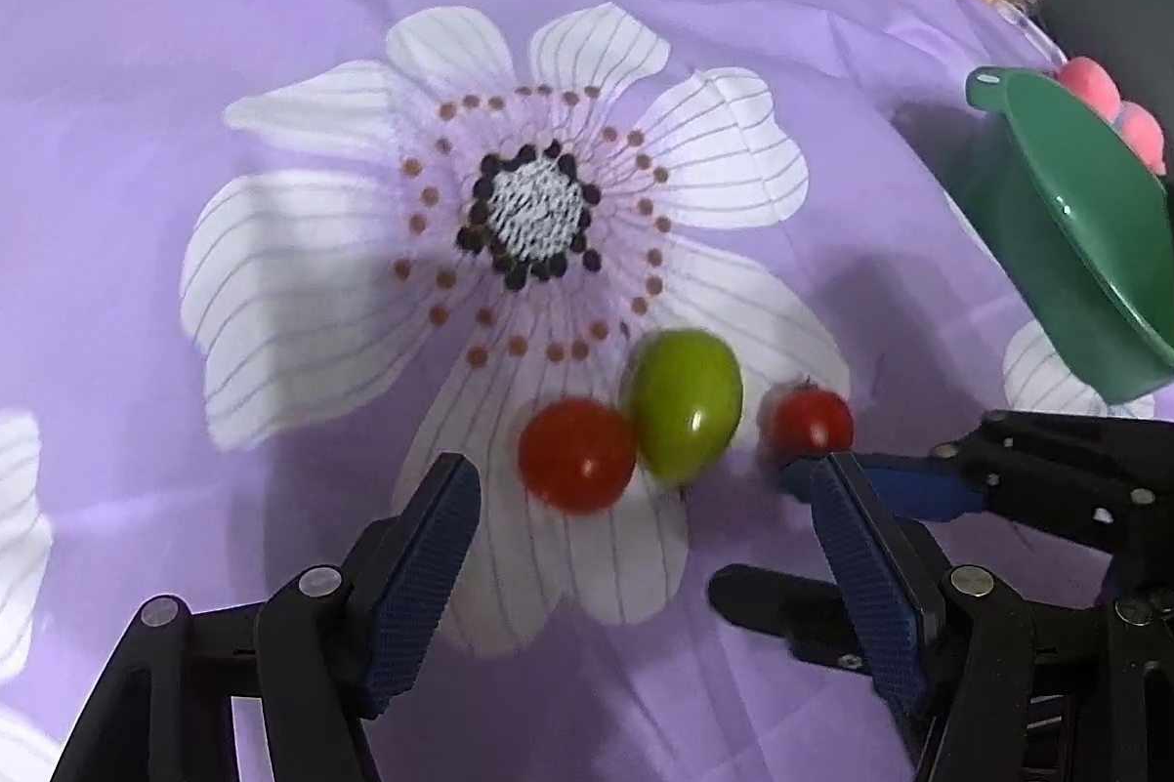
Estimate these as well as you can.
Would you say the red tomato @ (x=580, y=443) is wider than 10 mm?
Yes.
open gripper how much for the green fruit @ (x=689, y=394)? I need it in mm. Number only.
32
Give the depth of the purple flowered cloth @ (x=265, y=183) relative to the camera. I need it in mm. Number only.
148
